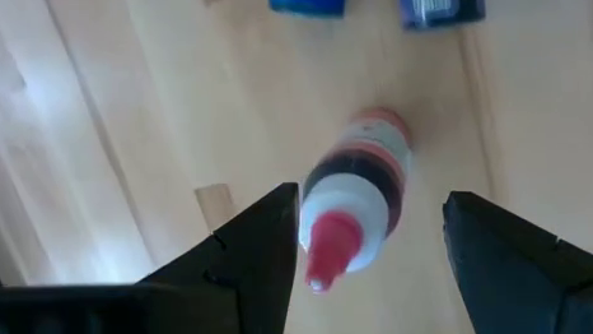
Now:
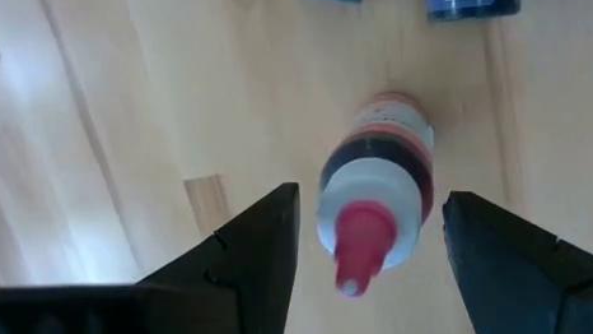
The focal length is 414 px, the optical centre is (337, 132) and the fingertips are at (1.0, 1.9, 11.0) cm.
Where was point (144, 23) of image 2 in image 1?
[152, 47]
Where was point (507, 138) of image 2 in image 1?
[487, 140]
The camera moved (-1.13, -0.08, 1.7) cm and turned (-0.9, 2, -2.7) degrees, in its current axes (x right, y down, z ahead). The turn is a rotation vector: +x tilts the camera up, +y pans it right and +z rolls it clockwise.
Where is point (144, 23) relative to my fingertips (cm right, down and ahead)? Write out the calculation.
In image 1: (152, 47)
Lens distortion: small
Corrected for the turn = (152, 47) rotated by (0.9, -2, 2.7) degrees = (138, 30)
Disparity in y = 30 - 23 = 7 px, too small to triangulate
Depth ≈ 20.7 cm
Right of the camera = (x - centre x) * depth / focal length = (144 - 337) * 20.7 / 414 = -9.7 cm
Down from the camera = (y - centre y) * depth / focal length = (23 - 132) * 20.7 / 414 = -5.4 cm
Offset = (right, down, depth) - fingertips = (-9.7, -5.4, 20.7) - (1.0, 1.9, 11.0) = (-10.7, -7.3, 9.7) cm
Between the fingers? no
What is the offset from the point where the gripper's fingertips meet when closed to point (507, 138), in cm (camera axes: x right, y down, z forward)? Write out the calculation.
In image 1: (487, 140)
Lens distortion: small
Corrected for the turn = (487, 140) rotated by (0.9, -2, 2.7) degrees = (470, 140)
Disparity in x = 470 - 507 = -37 px
Pixels from centre = 470 - 337 = 133 px
Depth = (focal length * move right - pixels from centre * move ahead) / disparity = (414 * (-1.13) - 133 * 1.7) / (-37) = (-467.82 - 226.1) / (-37) = -693.92 / (-37) = 18.8 cm
Right of the camera = (x - centre x) * depth / focal length = (507 - 337) * 18.8 / 414 = 7.7 cm
Down from the camera = (y - centre y) * depth / focal length = (138 - 132) * 18.8 / 414 = 0.3 cm
Offset = (right, down, depth) - fingertips = (7.7, 0.3, 18.8) - (1.0, 1.9, 11.0) = (6.7, -1.6, 7.8) cm
Between the fingers? no
